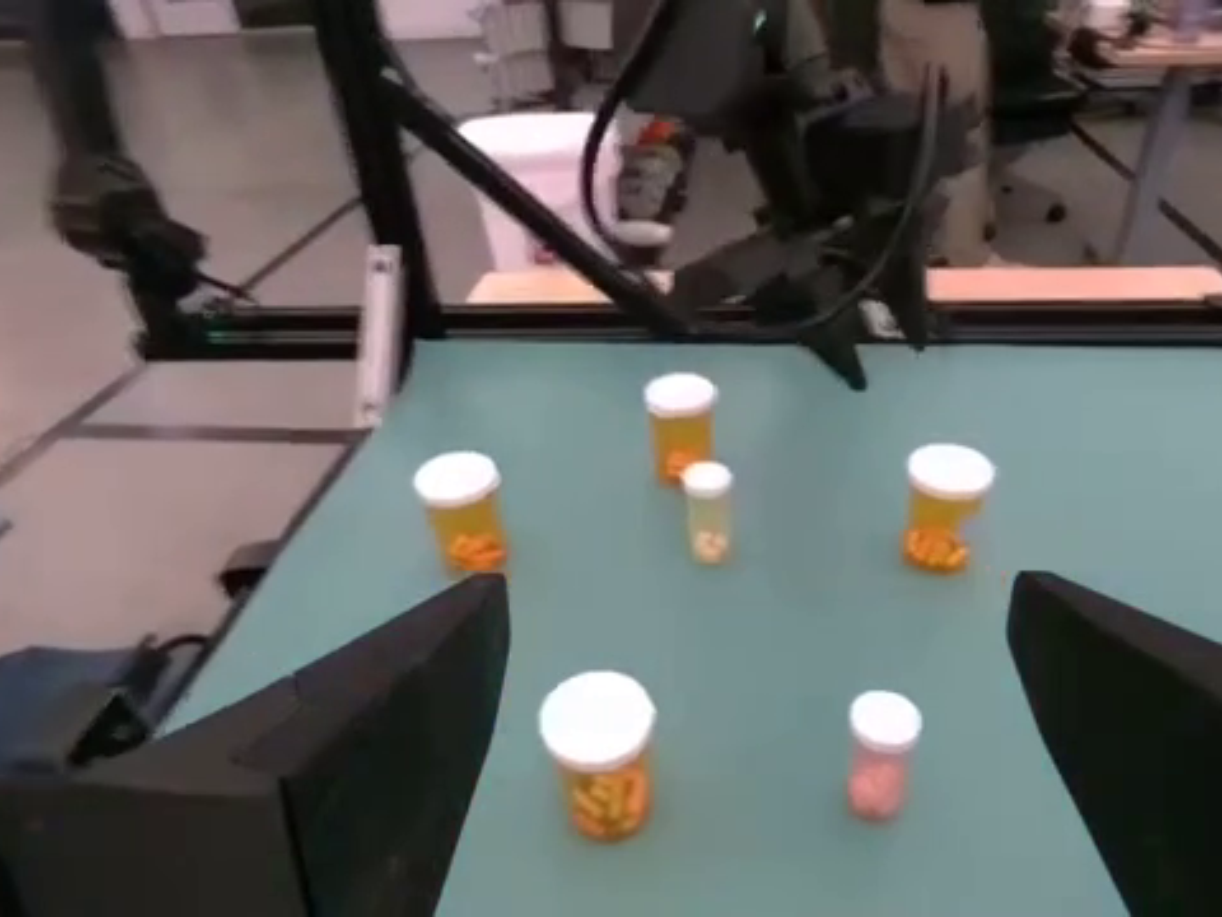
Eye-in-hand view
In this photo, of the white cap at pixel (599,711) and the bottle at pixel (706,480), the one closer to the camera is the white cap.
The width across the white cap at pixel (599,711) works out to 5 cm.
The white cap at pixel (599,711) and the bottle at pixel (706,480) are 17 cm apart.
